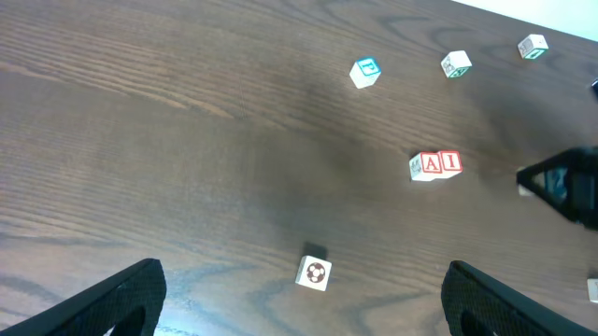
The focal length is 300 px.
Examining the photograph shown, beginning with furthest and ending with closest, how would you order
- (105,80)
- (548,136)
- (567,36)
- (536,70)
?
(567,36) → (536,70) → (548,136) → (105,80)

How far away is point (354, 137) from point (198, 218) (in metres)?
0.234

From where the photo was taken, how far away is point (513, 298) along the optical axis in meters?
0.069

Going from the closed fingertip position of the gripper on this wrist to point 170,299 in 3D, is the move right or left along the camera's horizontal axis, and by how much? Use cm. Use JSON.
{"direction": "left", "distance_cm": 13.9}

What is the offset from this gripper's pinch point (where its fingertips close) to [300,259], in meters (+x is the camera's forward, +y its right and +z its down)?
(0.267, 0.000, 0.074)

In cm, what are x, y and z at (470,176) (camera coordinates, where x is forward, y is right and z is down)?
(44.4, 24.9, 1.3)

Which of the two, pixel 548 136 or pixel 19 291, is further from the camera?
pixel 548 136

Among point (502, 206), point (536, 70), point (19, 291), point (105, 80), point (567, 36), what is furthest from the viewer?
point (567, 36)

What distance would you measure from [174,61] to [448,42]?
1.499 feet

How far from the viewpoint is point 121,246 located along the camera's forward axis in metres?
0.332

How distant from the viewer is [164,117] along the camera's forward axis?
39.1 cm

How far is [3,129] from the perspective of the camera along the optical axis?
351 millimetres

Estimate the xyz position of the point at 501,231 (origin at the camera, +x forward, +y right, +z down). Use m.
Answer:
(0.422, 0.280, 0.089)

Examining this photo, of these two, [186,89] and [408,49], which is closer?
[186,89]

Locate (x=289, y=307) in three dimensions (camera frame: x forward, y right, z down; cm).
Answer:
(34.1, -1.4, 15.7)

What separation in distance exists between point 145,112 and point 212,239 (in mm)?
187

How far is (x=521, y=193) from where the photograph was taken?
44.4 cm

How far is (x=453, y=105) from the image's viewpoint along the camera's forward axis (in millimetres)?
484

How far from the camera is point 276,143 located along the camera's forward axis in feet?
1.334

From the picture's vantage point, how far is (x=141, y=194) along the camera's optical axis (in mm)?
354

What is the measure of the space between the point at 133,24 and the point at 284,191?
0.325 m

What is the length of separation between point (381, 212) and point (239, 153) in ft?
0.659

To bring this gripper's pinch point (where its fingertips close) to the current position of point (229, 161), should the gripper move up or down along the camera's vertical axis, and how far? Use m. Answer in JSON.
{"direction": "up", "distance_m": 0.042}

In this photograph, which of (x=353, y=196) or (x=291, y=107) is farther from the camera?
(x=291, y=107)

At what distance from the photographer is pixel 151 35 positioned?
1.410 ft

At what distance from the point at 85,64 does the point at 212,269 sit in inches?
12.45

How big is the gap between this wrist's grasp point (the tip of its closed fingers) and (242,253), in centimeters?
27.3
